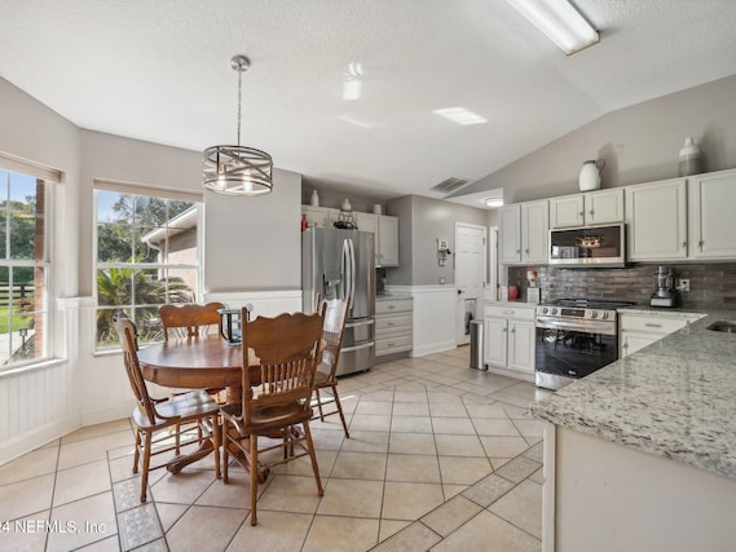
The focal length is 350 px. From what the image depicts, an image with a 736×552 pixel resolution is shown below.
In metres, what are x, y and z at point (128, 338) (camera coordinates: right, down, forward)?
(-1.27, 0.33, 1.92)

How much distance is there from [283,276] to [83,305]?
6.06ft

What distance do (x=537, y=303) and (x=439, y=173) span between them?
6.81 ft

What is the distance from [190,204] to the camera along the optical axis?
3.69 meters

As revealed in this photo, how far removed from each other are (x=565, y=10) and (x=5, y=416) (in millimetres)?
4580

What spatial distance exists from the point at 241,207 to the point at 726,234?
4515 mm

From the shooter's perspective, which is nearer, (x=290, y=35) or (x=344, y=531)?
(x=344, y=531)

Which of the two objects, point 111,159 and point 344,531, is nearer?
point 344,531

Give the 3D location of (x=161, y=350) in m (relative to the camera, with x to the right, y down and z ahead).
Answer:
(-1.31, 0.48, 2.28)

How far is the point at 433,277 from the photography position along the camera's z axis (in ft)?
18.3

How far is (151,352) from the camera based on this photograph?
2.25m

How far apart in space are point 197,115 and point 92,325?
6.62 ft

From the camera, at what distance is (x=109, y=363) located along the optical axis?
319 centimetres

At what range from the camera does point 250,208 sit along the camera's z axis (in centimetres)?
394

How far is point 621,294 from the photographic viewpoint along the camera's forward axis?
3.71m

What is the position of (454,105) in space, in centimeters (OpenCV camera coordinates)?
(82, -160, 330)

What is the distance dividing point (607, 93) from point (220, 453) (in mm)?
4529

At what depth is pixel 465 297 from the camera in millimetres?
6082

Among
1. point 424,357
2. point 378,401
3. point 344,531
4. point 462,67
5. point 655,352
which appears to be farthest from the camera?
point 424,357

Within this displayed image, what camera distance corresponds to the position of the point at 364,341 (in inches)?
177

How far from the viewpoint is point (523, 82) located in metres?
3.06

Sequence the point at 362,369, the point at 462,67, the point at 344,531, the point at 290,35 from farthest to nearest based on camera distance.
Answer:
the point at 362,369
the point at 462,67
the point at 290,35
the point at 344,531

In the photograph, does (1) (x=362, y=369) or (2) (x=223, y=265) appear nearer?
(2) (x=223, y=265)
